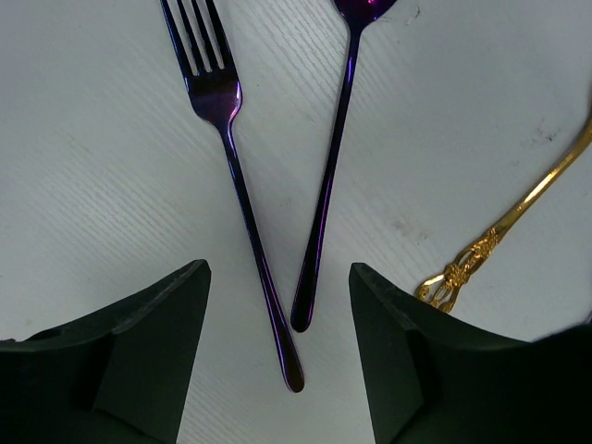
If the purple spoon seen at (328, 185) and the purple fork seen at (217, 97) traded places, would the purple spoon seen at (328, 185) then be on the right or left of the purple fork seen at (217, 97) in the photo?
Answer: Left
Scanning the photo from top to bottom, which of the purple fork seen at (217, 97) or the purple spoon seen at (328, 185) would you reach first?
Answer: The purple fork
If the purple spoon seen at (328, 185) were shoved sideways into the purple fork seen at (217, 97), which side of the purple spoon seen at (328, 185) would take the hit, right or left, as the camera sees it?
Answer: Left
